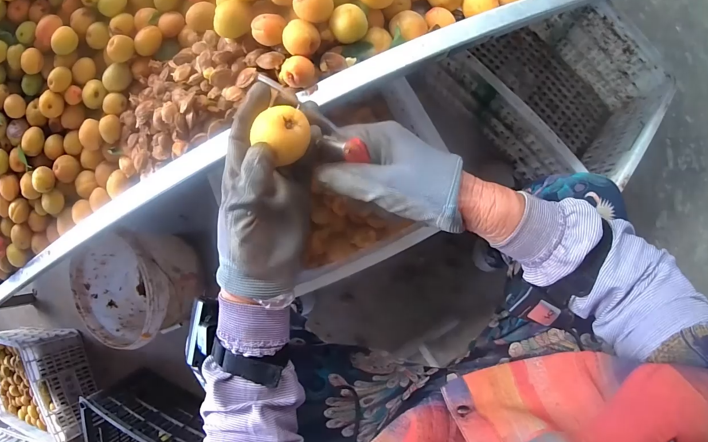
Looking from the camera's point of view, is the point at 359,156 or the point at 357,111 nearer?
the point at 359,156

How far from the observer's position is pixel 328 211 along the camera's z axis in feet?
2.28

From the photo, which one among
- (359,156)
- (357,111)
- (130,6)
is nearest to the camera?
(359,156)

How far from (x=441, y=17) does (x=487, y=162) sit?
0.51 meters

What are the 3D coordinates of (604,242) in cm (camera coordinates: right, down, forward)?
(20.8, 2.4, 23.8)

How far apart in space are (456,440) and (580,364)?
11.7 cm

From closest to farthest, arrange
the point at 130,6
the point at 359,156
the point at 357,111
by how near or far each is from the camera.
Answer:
the point at 359,156
the point at 130,6
the point at 357,111

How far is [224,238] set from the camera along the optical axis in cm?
25.3

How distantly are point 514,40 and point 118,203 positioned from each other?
902 millimetres

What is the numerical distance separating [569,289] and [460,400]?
0.14 meters

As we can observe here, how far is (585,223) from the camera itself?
240 millimetres

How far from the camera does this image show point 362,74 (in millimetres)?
322

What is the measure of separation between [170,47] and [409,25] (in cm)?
30.7

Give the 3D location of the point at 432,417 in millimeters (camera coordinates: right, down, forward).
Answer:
(66, 166, 257)

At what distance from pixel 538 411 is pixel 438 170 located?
0.22m

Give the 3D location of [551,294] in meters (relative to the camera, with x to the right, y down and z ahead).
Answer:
(0.173, 0.068, 0.271)

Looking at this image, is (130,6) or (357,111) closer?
(130,6)

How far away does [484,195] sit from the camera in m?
0.25

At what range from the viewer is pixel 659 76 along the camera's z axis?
1.541 ft

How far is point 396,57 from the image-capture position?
32.0 cm

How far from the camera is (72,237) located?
0.36m

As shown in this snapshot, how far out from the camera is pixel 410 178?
0.24 meters
